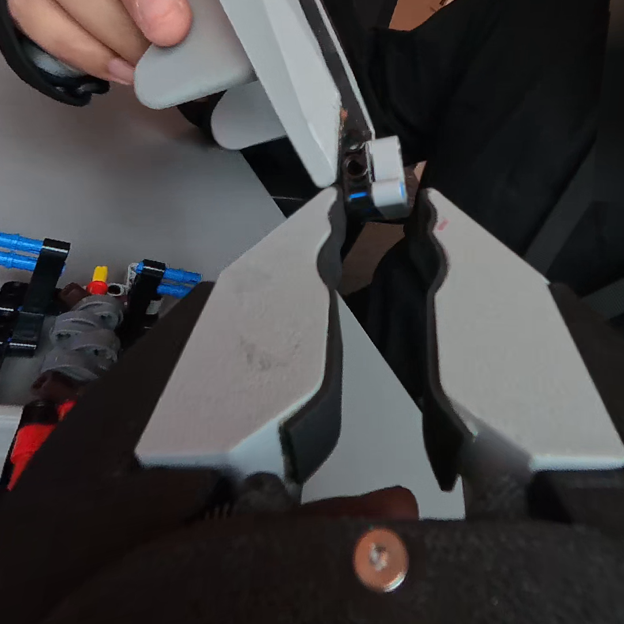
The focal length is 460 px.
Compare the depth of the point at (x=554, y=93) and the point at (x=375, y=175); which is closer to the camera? The point at (x=375, y=175) sits closer.
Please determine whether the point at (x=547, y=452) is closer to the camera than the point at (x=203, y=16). Yes.
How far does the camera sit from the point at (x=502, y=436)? The point at (x=502, y=436) sits about 6.6 cm away.
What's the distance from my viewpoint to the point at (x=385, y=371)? 28.3 cm from the camera.
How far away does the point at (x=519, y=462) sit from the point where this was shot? It's 6.4 cm away.
